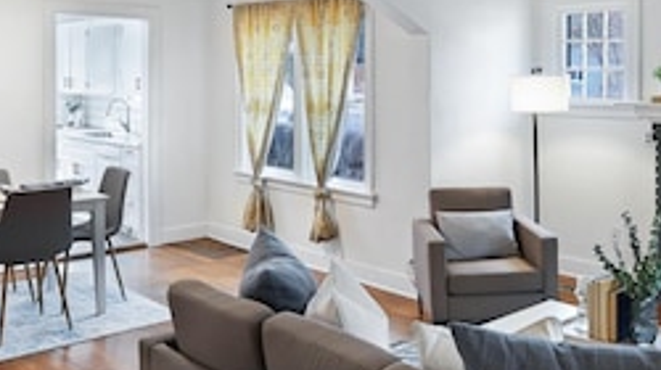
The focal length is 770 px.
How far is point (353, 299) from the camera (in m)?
2.53
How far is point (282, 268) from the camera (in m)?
2.70
